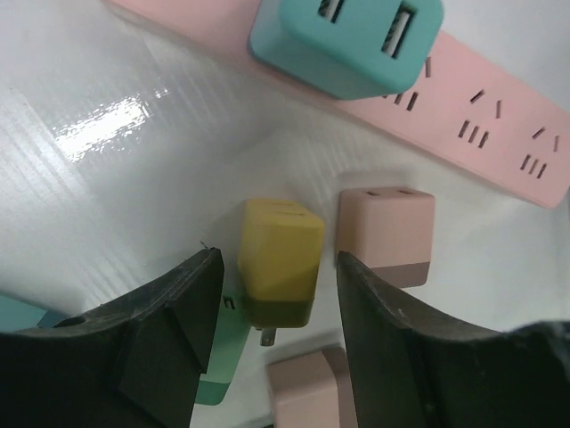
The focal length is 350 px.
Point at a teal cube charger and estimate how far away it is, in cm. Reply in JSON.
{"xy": [354, 49], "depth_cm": 8.1}
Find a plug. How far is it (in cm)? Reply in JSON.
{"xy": [385, 226], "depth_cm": 15.4}
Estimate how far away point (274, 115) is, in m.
0.152
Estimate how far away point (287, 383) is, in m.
0.172
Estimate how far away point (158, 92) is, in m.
0.138
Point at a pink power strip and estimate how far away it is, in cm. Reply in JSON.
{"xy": [468, 111], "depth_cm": 14.7}
